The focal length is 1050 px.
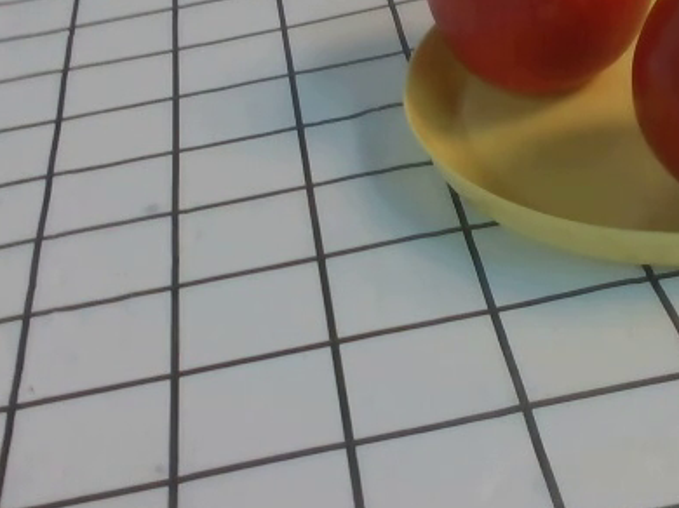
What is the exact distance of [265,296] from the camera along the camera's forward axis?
12.75 inches

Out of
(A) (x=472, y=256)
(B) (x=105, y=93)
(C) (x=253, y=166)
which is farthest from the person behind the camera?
(B) (x=105, y=93)

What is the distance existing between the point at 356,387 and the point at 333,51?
18.4cm

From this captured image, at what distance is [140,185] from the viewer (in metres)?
0.381

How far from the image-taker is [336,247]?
0.335 metres

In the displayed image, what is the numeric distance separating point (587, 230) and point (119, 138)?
196 mm

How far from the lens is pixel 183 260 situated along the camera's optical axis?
34.4 centimetres

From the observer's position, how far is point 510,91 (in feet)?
1.207

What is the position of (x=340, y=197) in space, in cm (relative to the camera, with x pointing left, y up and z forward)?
(0.0, 1.9, 35.5)

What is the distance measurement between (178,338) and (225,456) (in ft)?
0.168

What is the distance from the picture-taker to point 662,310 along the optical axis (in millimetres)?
289

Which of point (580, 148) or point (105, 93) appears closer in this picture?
point (580, 148)

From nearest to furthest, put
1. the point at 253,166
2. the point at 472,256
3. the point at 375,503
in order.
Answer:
the point at 375,503, the point at 472,256, the point at 253,166

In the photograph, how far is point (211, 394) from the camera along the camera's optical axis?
297 mm

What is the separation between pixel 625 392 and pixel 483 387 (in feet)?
0.122

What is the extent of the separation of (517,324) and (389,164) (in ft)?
0.300

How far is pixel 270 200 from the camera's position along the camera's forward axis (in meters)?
0.360

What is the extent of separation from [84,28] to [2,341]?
19.9cm

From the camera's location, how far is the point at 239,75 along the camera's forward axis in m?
0.427

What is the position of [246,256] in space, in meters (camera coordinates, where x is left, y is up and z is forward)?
(0.030, -0.001, 0.340)

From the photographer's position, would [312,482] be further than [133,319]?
No

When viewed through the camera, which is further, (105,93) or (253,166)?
(105,93)

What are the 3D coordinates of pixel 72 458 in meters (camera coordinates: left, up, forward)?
(0.073, -0.056, 0.288)
